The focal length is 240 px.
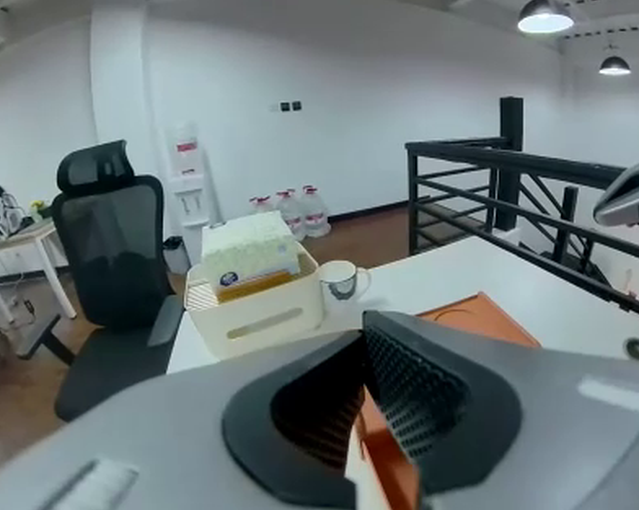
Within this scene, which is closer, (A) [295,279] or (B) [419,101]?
(A) [295,279]

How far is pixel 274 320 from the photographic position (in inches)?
15.65

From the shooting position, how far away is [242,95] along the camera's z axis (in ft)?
6.32

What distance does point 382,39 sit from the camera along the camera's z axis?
1.88 meters

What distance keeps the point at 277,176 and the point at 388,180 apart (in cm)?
123.5

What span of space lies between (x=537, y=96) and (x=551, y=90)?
1.665ft

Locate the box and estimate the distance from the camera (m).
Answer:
[486,323], 0.316 m

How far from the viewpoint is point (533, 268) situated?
1.569 ft

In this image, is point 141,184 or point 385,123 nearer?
point 141,184

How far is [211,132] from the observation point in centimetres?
200.3

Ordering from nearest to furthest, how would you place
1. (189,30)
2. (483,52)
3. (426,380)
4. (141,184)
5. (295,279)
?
(426,380), (295,279), (141,184), (189,30), (483,52)

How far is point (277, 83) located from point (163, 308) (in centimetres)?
213.9

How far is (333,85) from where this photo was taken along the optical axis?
6.715 feet

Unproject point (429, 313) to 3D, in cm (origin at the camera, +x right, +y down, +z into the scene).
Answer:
(16.1, 9.3, 35.1)

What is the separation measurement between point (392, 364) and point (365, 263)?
196.6 centimetres

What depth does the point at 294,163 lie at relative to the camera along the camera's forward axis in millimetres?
2318

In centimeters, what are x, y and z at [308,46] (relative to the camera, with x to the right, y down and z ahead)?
(-15.8, -196.9, 182.9)

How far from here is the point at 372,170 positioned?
2.52 m
